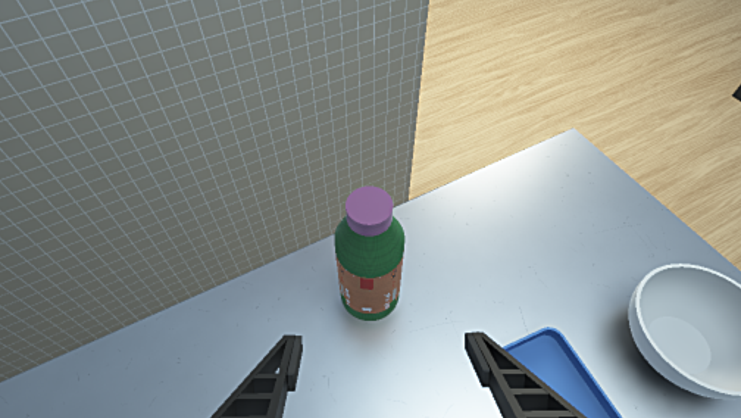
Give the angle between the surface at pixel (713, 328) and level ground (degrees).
40
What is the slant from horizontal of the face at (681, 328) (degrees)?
1
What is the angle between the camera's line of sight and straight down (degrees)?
35
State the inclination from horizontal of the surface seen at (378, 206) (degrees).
0
